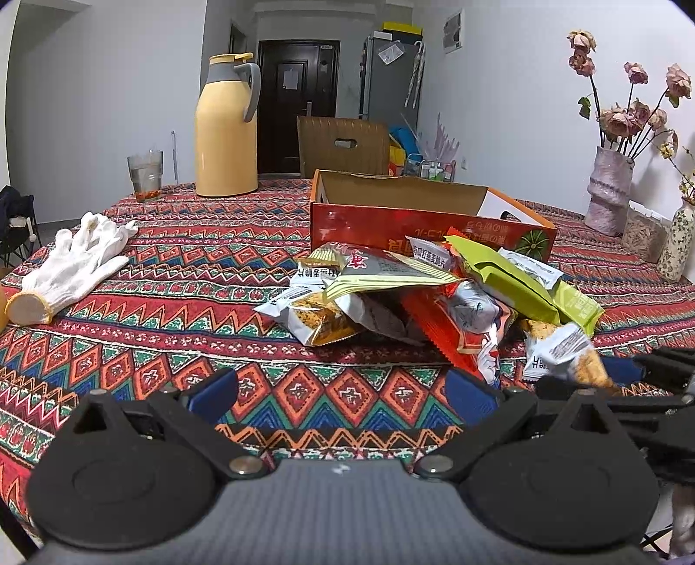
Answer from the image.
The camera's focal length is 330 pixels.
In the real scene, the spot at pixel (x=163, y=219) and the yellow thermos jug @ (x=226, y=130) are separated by 22 cm, point to point.
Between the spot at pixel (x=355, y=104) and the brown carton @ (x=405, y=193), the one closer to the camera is the brown carton @ (x=405, y=193).
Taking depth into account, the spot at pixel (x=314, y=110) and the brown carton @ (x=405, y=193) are 452 cm apart.
